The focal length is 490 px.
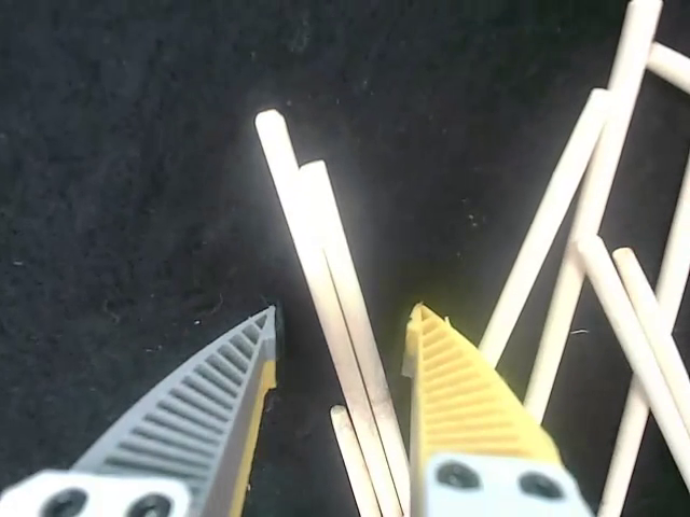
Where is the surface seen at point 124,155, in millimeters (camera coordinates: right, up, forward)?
(-44, 20, 104)

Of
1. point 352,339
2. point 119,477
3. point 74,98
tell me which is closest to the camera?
point 119,477

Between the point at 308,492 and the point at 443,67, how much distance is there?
116 mm

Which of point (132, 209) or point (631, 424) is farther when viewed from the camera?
point (631, 424)

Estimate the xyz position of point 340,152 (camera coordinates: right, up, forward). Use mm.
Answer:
(2, 22, 108)

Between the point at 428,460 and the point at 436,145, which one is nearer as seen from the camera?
the point at 428,460

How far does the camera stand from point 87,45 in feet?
0.319

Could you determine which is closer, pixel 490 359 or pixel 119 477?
pixel 119 477

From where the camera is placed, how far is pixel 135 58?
0.098m

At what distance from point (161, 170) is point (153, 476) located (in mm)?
61

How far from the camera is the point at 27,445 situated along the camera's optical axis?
0.413ft

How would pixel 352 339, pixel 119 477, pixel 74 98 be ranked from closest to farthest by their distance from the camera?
pixel 119 477 < pixel 74 98 < pixel 352 339

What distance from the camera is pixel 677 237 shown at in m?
0.121

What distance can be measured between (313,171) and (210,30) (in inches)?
1.36

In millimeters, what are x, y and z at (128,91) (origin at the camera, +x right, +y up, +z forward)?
(-42, 33, 100)

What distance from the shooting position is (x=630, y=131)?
11.2cm

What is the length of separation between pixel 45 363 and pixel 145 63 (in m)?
0.075

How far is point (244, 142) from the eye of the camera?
0.346 feet

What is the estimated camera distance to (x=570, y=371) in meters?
0.133

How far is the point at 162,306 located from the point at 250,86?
5.5 centimetres

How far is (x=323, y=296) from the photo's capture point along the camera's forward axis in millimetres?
118

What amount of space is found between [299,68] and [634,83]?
0.073 metres

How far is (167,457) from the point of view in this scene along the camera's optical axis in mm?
80
